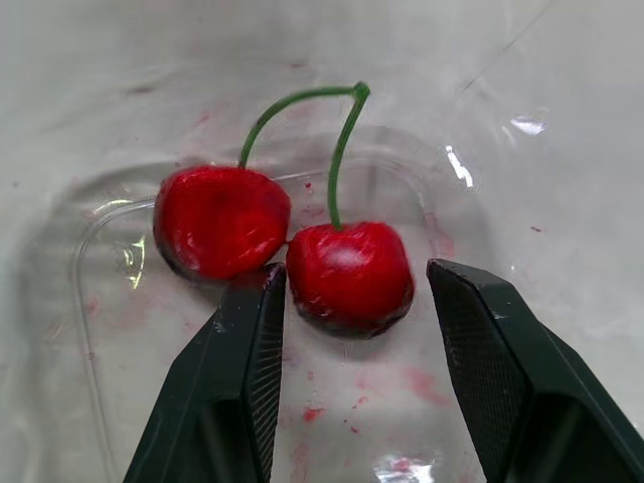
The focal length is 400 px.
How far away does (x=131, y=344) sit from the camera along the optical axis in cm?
10.1

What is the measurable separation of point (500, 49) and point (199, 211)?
0.329 feet

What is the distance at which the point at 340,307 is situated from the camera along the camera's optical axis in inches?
3.70

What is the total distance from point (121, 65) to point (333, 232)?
0.249 feet

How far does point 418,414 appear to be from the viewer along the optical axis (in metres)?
0.103

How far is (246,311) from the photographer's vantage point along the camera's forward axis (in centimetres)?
7.8

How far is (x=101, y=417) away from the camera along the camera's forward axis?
0.321ft

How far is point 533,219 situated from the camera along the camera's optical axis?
0.113 m

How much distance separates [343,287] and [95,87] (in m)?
0.088

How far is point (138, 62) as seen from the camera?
10.9 cm

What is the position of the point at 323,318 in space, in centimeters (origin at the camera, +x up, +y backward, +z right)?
(-1.9, -9.7, 0.0)

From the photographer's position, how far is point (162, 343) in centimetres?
10.2

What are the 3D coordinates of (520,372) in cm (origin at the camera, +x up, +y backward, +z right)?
(-2.0, -6.1, 3.1)

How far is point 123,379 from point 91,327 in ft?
0.053

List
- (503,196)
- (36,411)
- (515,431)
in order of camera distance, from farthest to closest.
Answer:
(503,196)
(36,411)
(515,431)

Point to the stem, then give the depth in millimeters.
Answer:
(340, 151), 108 millimeters

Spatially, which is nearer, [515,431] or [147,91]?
[515,431]

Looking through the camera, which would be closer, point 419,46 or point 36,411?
point 36,411
